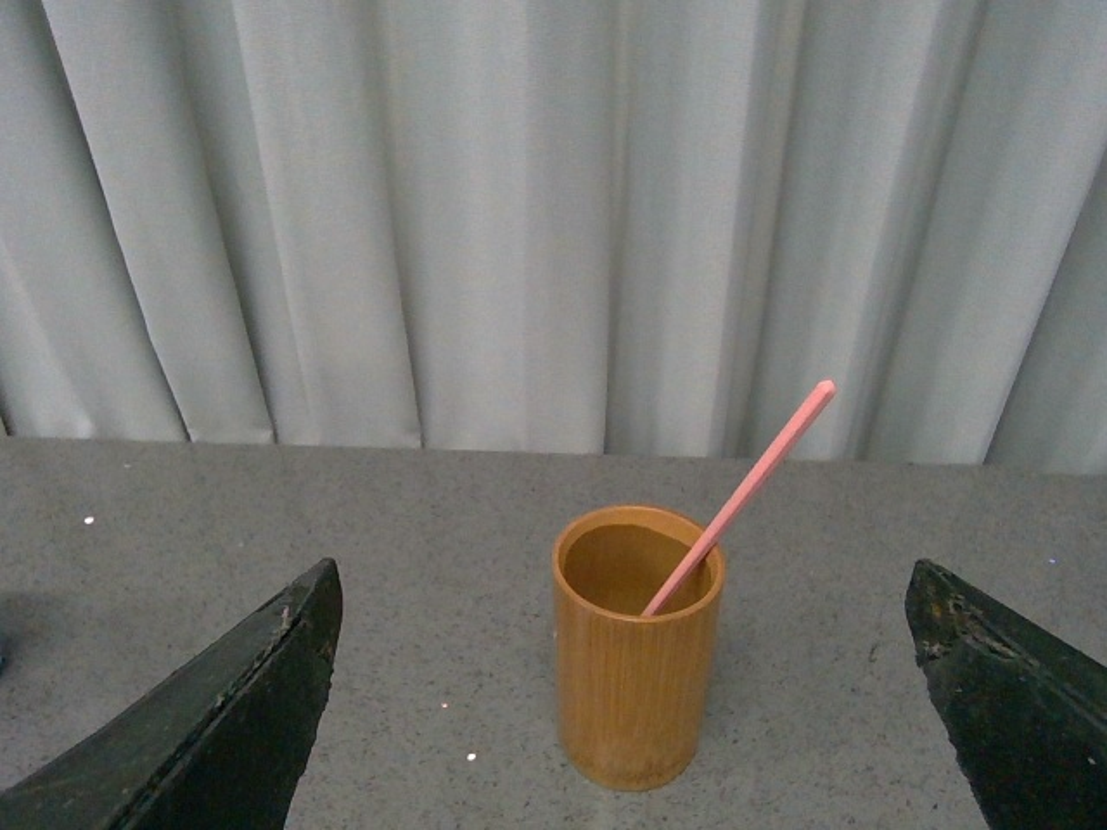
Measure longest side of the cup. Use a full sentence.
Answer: The true length of the cup, not its pixel size, is 15.0 centimeters.
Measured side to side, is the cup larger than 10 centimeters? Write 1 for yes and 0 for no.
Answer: 0
